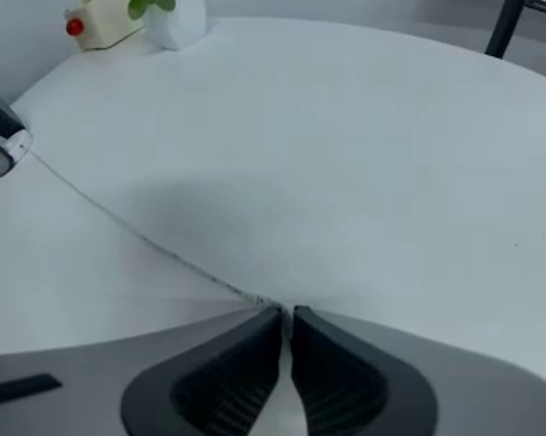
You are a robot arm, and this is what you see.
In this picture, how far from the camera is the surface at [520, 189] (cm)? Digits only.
13.0

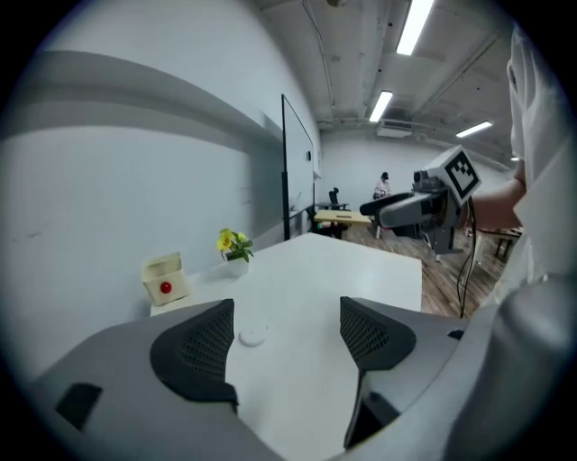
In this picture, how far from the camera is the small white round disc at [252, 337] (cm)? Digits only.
21.4

